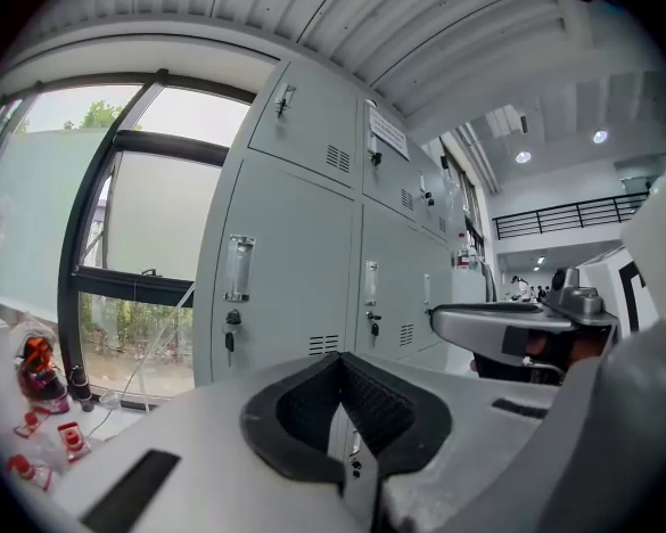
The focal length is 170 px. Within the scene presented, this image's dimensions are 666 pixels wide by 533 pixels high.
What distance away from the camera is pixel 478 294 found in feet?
2.673

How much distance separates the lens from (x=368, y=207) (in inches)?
17.15

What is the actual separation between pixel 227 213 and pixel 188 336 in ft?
3.184

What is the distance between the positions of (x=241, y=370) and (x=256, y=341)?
5.8 cm

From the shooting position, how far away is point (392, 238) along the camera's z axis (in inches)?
18.87

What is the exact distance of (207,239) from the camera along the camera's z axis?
23.8 cm

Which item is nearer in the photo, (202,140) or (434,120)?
(202,140)

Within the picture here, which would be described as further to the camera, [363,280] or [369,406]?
[363,280]

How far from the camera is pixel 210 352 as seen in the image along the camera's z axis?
0.728ft

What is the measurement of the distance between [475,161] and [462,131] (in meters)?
1.172

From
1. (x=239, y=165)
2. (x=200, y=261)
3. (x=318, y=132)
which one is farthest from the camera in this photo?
(x=318, y=132)

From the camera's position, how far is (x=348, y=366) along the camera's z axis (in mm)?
93

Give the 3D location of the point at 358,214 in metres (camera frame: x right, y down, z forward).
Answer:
(0.061, -0.128, 0.413)

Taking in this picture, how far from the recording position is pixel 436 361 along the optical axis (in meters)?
0.601

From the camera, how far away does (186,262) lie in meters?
0.794

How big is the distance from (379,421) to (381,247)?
41.9 cm

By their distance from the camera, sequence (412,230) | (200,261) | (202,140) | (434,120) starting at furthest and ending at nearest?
1. (434,120)
2. (202,140)
3. (412,230)
4. (200,261)

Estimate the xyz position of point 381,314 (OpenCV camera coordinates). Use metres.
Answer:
(0.127, 0.126, 0.429)

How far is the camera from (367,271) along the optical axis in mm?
412

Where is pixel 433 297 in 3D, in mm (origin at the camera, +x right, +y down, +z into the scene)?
(382, 119, 596)

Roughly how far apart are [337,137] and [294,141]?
141mm

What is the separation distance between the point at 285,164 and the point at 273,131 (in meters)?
0.088

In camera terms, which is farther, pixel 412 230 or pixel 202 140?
pixel 202 140
